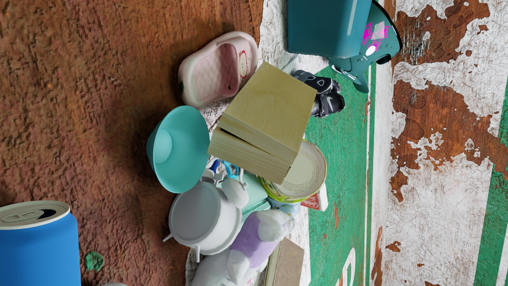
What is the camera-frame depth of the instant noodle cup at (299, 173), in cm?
75.3
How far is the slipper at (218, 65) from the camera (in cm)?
60.7
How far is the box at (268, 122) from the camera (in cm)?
61.9
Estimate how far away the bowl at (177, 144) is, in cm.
51.6
